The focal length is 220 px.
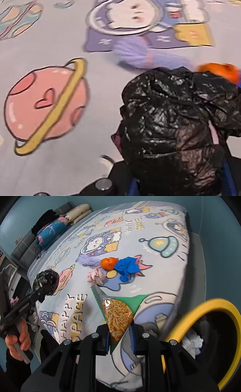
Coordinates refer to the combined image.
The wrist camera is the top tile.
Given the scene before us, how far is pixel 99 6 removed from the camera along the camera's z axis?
49.1 centimetres

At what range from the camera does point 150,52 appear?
0.35m

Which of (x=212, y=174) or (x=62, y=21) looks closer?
(x=212, y=174)

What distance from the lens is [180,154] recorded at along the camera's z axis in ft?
0.29

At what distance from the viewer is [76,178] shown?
25.2 centimetres

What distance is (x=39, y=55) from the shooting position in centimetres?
40.3

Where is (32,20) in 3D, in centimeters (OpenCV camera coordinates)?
(-23.3, -18.7, 49.2)

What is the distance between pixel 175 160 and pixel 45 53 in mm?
379

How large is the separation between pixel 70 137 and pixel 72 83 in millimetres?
99

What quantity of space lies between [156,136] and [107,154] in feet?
0.60

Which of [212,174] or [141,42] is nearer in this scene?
[212,174]

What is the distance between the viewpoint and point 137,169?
96mm

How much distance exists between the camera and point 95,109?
1.026ft

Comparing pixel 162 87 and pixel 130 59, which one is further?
pixel 130 59

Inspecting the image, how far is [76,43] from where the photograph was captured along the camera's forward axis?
0.41m

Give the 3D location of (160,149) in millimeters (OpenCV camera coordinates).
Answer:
(17, 23, 91)

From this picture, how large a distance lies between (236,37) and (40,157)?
0.41 metres
